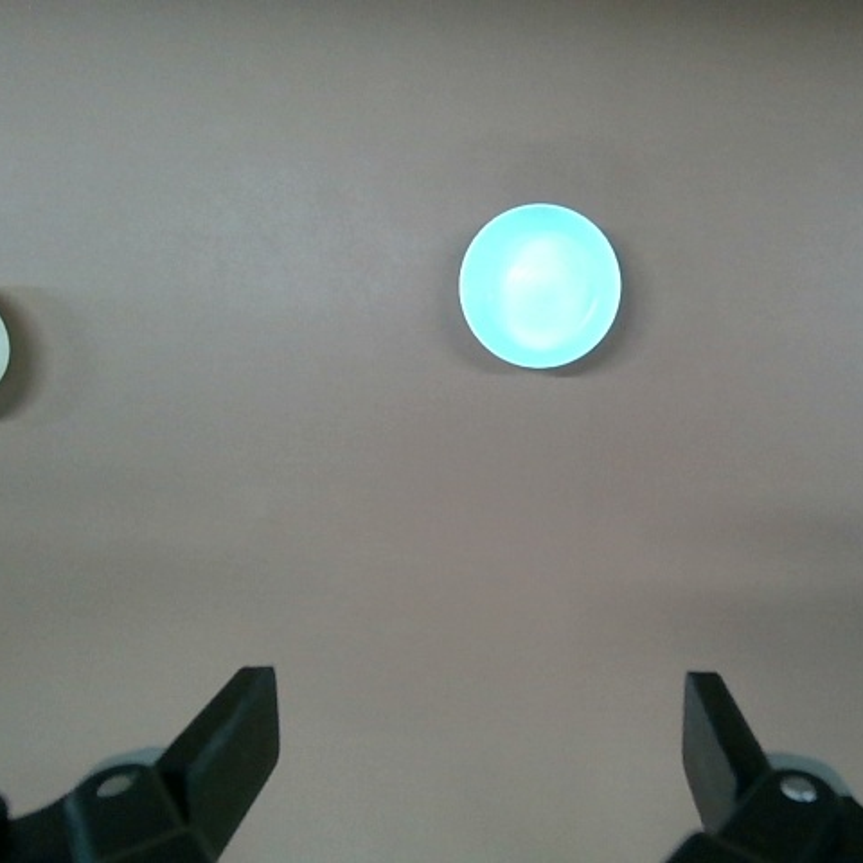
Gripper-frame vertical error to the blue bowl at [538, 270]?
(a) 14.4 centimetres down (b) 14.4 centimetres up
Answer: b
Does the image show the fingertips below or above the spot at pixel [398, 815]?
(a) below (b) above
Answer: b
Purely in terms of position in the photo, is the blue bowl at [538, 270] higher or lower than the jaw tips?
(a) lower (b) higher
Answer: b
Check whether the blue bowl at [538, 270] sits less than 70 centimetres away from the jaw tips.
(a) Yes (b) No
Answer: a
